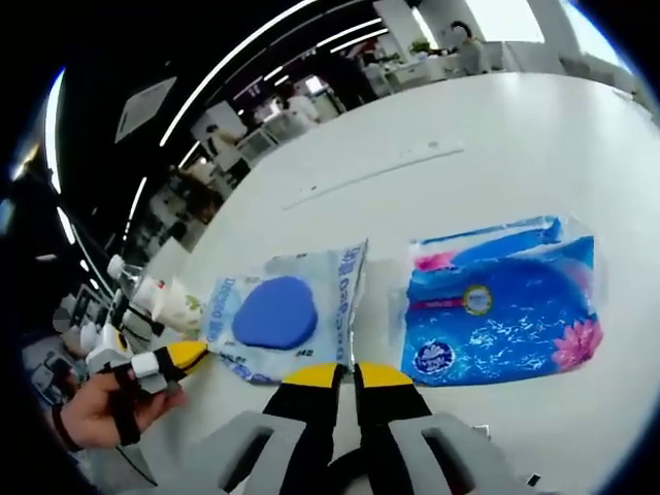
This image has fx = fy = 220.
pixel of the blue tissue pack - (500,308)
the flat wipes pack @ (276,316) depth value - 19 centimetres
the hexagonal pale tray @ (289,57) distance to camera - not in the image
